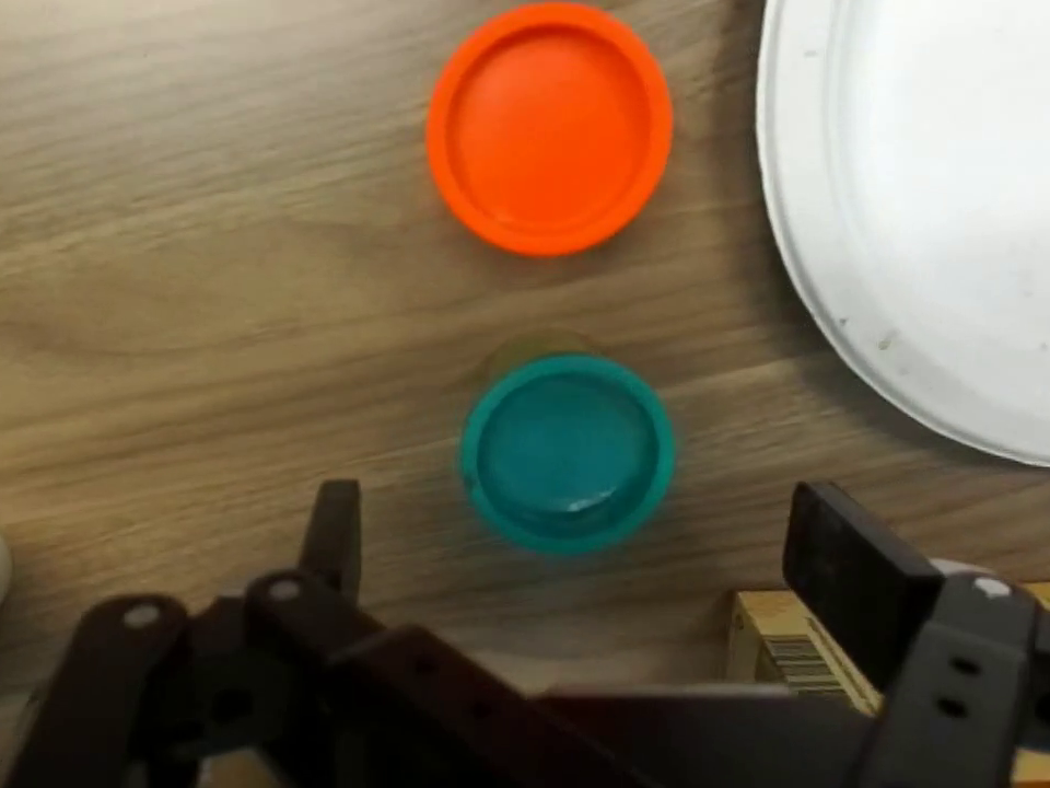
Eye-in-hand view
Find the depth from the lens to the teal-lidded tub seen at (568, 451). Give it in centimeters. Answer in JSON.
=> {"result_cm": 21.8}
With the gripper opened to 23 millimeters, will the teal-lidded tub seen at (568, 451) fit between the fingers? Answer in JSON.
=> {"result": false}
